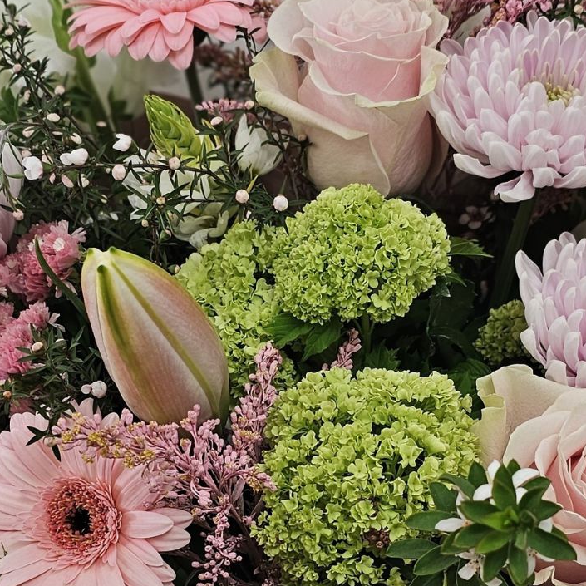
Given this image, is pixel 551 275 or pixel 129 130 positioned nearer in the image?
pixel 551 275

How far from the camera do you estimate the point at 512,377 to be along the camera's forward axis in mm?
466

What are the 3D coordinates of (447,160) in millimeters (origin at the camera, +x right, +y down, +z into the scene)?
(101, -86, 635)

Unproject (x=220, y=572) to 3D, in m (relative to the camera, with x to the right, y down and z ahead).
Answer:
(-0.03, 0.13, 0.45)

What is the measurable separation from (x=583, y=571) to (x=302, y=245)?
217 millimetres

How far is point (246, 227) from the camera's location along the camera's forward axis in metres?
0.55

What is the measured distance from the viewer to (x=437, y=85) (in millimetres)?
541

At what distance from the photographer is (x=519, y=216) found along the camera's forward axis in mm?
580

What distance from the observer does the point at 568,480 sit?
437mm

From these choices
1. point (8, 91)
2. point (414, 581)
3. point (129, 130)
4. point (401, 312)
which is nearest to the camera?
point (414, 581)

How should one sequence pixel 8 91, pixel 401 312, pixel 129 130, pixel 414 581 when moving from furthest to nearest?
pixel 129 130 > pixel 8 91 > pixel 401 312 > pixel 414 581

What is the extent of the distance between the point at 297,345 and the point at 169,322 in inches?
4.1

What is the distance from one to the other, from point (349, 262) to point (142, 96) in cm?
38

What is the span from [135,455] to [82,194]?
183 mm

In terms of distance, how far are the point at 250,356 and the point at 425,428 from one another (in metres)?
0.11

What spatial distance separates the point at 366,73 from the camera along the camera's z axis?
545mm

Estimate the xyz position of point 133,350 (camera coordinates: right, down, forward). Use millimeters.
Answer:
(-76, 27, 457)

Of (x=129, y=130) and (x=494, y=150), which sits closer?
(x=494, y=150)

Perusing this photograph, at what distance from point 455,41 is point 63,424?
0.32m

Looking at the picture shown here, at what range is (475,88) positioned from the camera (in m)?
0.52

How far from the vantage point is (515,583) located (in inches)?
14.7

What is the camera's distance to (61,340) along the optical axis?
0.51m

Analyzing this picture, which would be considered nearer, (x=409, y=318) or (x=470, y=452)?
(x=470, y=452)
